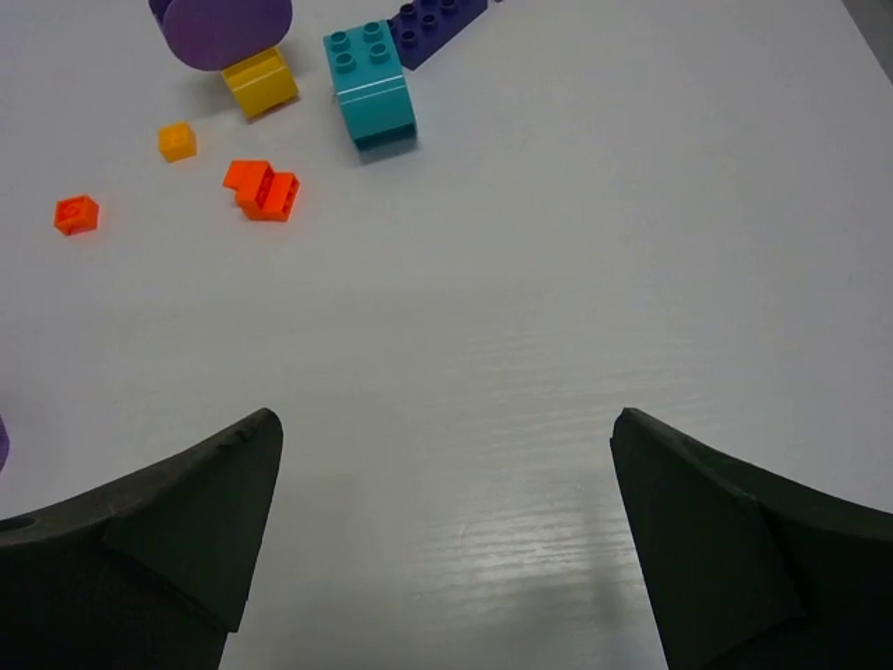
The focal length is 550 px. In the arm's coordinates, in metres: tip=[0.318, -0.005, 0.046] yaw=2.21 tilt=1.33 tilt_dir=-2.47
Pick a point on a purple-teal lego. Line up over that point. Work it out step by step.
Purple-teal lego: at (209, 34)
Spot straight below the gripper: (469, 475)
Offset right in the image ~ -0.115 m
Offset up in the image ~ 0.205 m
Image right, in the arm's axes = (cos(yaw), sin(yaw)) = (cos(2.21), sin(2.21)) = (-0.597, 0.803)
Image up, in the arm's axes = (-sin(yaw), cos(yaw)) = (-0.803, -0.597)
Move = offset right * image right + offset up * image up = -0.115 * (-0.597, 0.803) + 0.205 * (-0.803, -0.597) = (-0.096, -0.215) m
Goal = tip + move = (0.318, -0.005) + (-0.096, -0.215) = (0.222, -0.220) m
Distance to move = sqrt((-0.096)**2 + (-0.215)**2) = 0.235 m
Lined up already (within 0.02 m)? 0.235 >= 0.02, so no
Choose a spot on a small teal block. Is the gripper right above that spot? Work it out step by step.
Small teal block: at (364, 62)
Spot straight below the gripper: (469, 475)
Offset right in the image ~ -0.039 m
Offset up in the image ~ 0.181 m
Image right, in the arm's axes = (cos(yaw), sin(yaw)) = (cos(2.21), sin(2.21)) = (-0.597, 0.803)
Image up, in the arm's axes = (-sin(yaw), cos(yaw)) = (-0.803, -0.597)
Move = offset right * image right + offset up * image up = -0.039 * (-0.597, 0.803) + 0.181 * (-0.803, -0.597) = (-0.122, -0.139) m
Goal = tip + move = (0.318, -0.005) + (-0.122, -0.139) = (0.196, -0.144) m
Distance to move = sqrt((-0.122)**2 + (-0.139)**2) = 0.185 m
Lined up (within 0.02 m)? 0.185 >= 0.02, so no
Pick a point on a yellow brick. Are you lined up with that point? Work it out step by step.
Yellow brick: at (261, 84)
Spot straight below the gripper: (469, 475)
Offset right in the image ~ -0.100 m
Offset up in the image ~ 0.202 m
Image right, in the arm's axes = (cos(yaw), sin(yaw)) = (cos(2.21), sin(2.21)) = (-0.597, 0.803)
Image up, in the arm's axes = (-sin(yaw), cos(yaw)) = (-0.803, -0.597)
Move = offset right * image right + offset up * image up = -0.100 * (-0.597, 0.803) + 0.202 * (-0.803, -0.597) = (-0.103, -0.201) m
Goal = tip + move = (0.318, -0.005) + (-0.103, -0.201) = (0.215, -0.206) m
Distance to move = sqrt((-0.103)**2 + (-0.201)**2) = 0.226 m
Lined up (within 0.02 m)? 0.226 >= 0.02, so no
